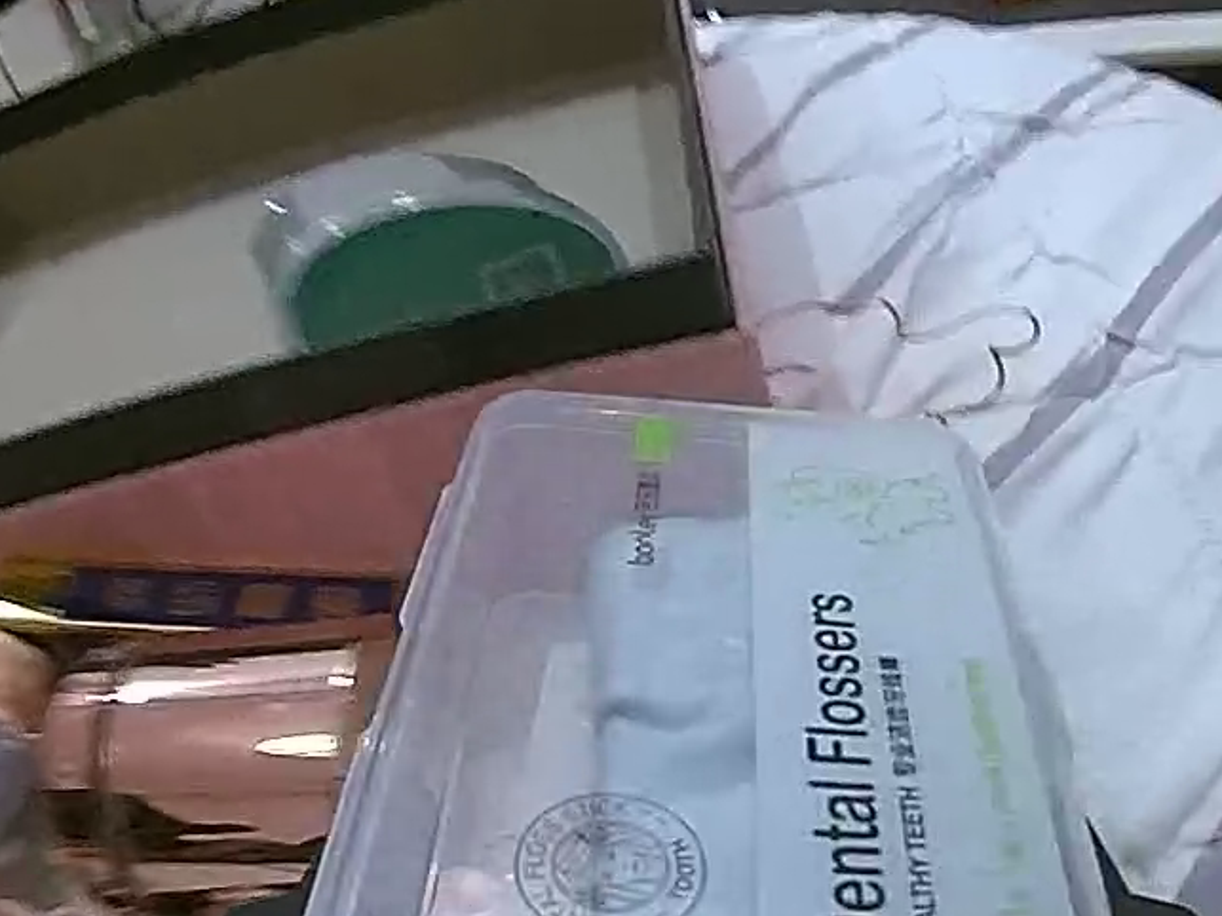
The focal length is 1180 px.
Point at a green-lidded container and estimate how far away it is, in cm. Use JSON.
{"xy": [443, 268], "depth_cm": 20.2}
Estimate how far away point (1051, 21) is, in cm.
106.3
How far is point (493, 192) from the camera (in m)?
0.217
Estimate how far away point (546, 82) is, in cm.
36.2
